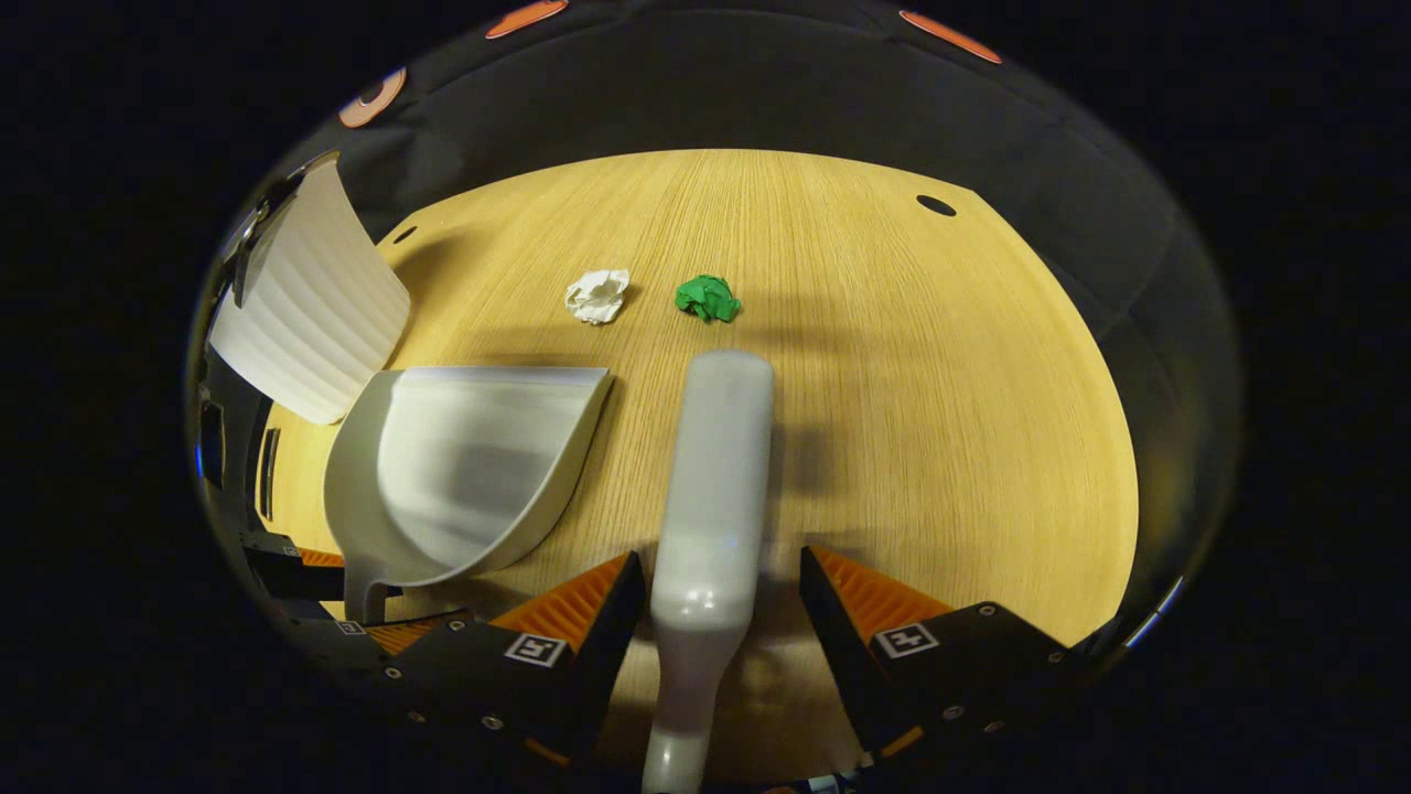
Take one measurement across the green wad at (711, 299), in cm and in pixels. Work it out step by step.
Real size ≈ 4.1 cm
Endpoints: (677, 288), (740, 309)
Size in pixels = √((740 − 677)² + (309 − 288)²) = 66 px
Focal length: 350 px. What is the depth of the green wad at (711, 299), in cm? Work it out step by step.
Distance = focal length × real size / size in pixels = 350 × 4.1 / 66 = 21.7 cm
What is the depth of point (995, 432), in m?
0.16
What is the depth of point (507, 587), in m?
0.14
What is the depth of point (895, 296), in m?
0.22
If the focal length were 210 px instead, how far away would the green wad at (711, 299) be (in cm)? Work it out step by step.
Distance = focal length × real size / size in pixels = 210 × 4.1 / 66 = 13.0 cm
